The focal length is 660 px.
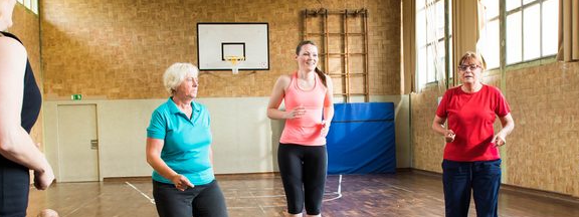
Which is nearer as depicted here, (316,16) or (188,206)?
(188,206)

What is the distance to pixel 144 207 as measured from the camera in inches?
411

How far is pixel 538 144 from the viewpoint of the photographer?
10.3 m

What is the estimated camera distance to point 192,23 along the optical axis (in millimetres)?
17360

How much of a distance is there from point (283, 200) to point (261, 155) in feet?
22.1

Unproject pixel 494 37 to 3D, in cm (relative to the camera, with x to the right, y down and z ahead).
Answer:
(380, -132, 1200)

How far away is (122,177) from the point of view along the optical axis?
17420 millimetres

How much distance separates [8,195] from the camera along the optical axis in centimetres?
178

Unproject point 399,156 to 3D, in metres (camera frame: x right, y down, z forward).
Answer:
(2.97, 1.29, 17.66)

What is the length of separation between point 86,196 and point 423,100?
8.06 m

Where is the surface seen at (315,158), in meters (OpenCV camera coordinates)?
(0.18, 0.35, 4.61)

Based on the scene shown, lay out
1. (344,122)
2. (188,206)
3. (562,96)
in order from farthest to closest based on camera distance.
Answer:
(344,122) → (562,96) → (188,206)

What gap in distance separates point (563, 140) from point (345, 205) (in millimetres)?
3383

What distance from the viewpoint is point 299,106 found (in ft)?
15.4

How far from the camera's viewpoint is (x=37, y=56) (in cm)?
1694

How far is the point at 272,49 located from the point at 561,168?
9.44 meters

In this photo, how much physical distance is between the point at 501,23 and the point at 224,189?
250 inches

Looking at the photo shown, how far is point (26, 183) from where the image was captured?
185 centimetres

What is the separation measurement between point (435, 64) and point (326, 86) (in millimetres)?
10489

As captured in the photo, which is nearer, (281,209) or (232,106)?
(281,209)

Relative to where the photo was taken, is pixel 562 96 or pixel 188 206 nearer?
pixel 188 206

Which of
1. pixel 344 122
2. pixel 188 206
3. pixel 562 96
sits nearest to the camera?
pixel 188 206

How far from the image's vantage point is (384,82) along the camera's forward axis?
1781 centimetres
